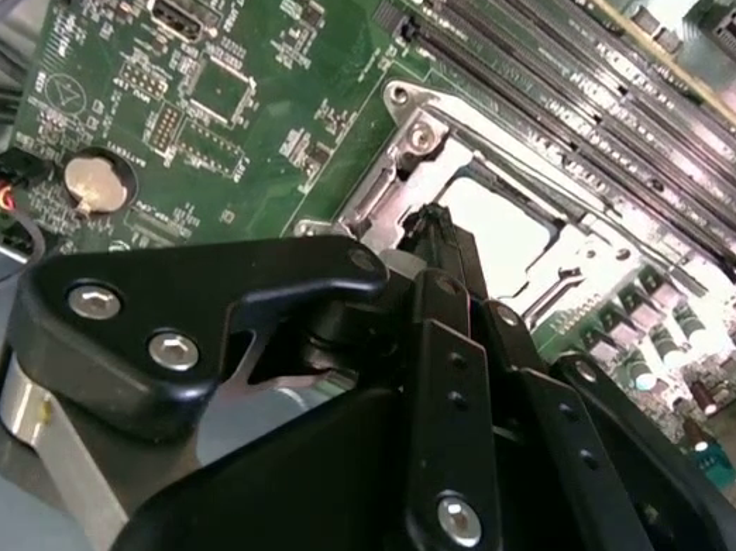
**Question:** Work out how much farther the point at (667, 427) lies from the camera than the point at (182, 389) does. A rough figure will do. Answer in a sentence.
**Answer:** Seen from the camera, the point at (667, 427) lies further off than the point at (182, 389) by about 6 in.

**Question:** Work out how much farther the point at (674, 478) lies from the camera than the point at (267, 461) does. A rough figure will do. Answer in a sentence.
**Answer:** Seen from the camera, the point at (674, 478) lies further off than the point at (267, 461) by about 1 in.

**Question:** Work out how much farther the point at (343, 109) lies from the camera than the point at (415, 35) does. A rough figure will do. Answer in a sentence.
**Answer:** Seen from the camera, the point at (343, 109) lies further off than the point at (415, 35) by about 1 in.

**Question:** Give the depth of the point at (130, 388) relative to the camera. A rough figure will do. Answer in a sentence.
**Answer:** The estimated depth of the point at (130, 388) from the camera is 3 in.

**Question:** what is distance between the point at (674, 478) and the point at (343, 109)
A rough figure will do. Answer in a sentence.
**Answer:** distance from the point at (674, 478) to the point at (343, 109) is roughly 5 in

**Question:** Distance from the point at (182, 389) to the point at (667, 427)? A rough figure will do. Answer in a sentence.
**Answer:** As the crow flies, the point at (667, 427) to the point at (182, 389) is 9 in.

